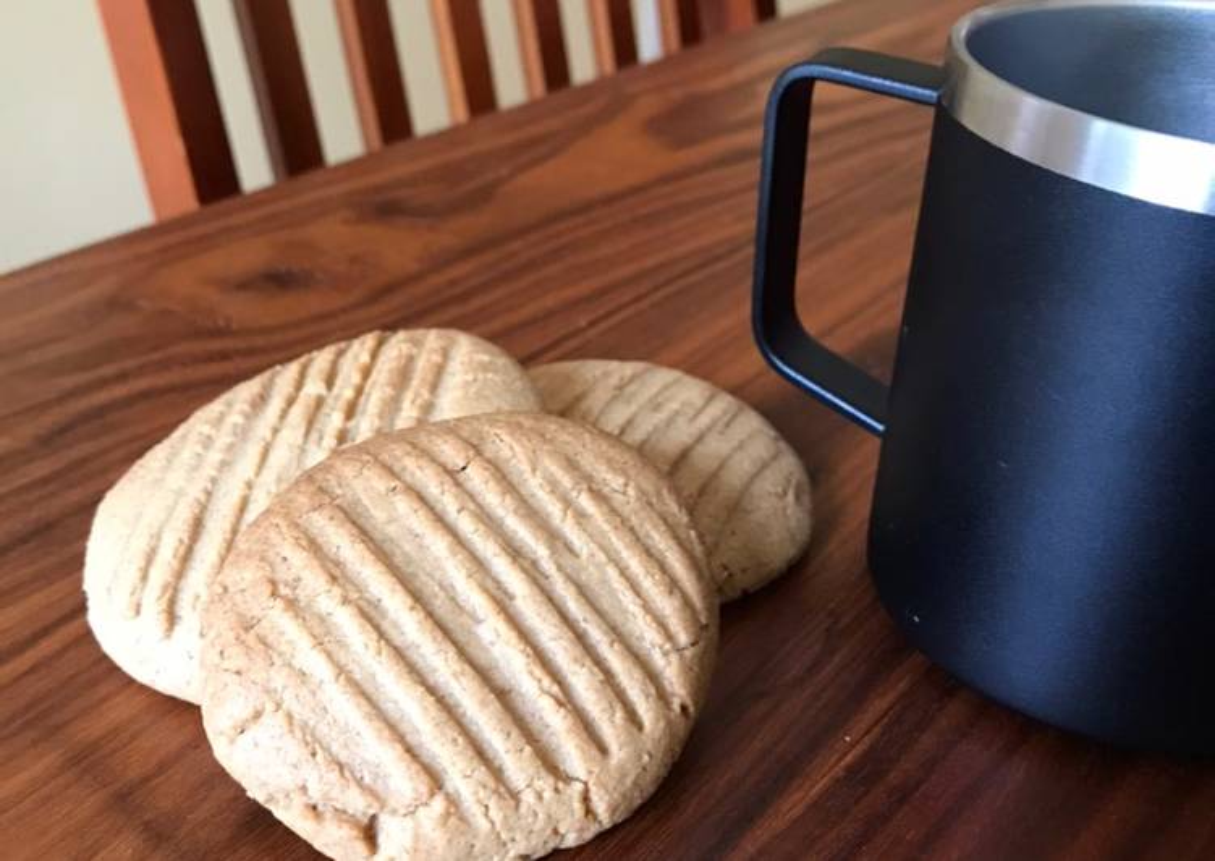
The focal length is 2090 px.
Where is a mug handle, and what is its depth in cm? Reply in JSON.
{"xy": [787, 224], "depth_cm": 35.0}
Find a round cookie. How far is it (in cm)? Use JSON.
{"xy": [460, 641], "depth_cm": 30.4}
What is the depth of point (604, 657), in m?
0.31
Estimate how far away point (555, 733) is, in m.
0.30
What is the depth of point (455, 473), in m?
0.32
